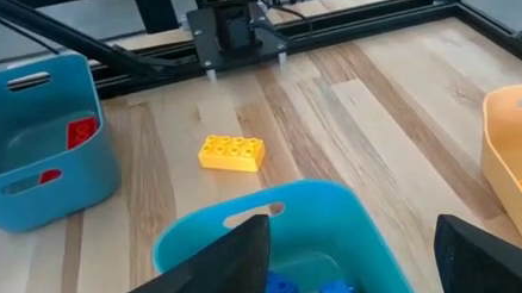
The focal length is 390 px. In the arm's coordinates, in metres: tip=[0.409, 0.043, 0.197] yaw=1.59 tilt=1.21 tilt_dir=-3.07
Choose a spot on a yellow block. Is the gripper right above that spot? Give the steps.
Yellow block: pixel (231, 153)
Going straight down, the gripper lands: below the picture
Error right in the picture: about -0.122 m
Error up in the picture: about 0.245 m
Picture right, in the arm's axes = (cos(yaw), sin(yaw)) = (cos(1.59), sin(1.59)) = (-0.019, 1.000)
Picture up, in the arm's axes = (-sin(yaw), cos(yaw)) = (-1.000, -0.019)
Move = error right * picture right + error up * picture up = -0.122 * (-0.019, 1.000) + 0.245 * (-1.000, -0.019) = (-0.243, -0.127) m
New position = tip + move = (0.409, 0.043) + (-0.243, -0.127) = (0.166, -0.084) m
Length of the move = sqrt((-0.243)^2 + (-0.127)^2) = 0.274 m
Lined up (within 0.02 m)? 0.274 >= 0.02, so no
